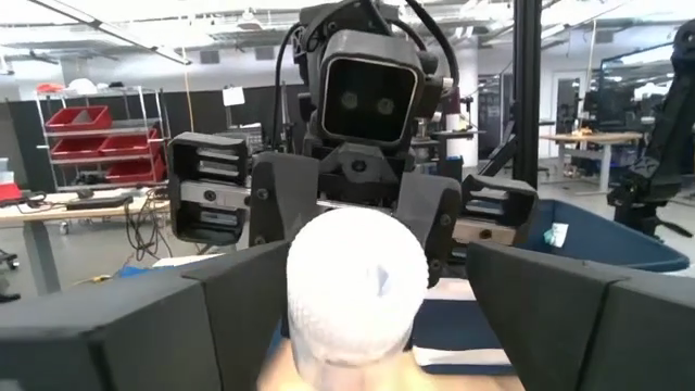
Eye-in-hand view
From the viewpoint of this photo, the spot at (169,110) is 147 inches away.
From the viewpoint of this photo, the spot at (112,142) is 140 inches away.
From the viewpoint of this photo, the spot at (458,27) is 170 inches away.
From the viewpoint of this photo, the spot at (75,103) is 143 inches away.
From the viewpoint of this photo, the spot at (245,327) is 3 inches away.
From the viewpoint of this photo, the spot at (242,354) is 3 inches away.
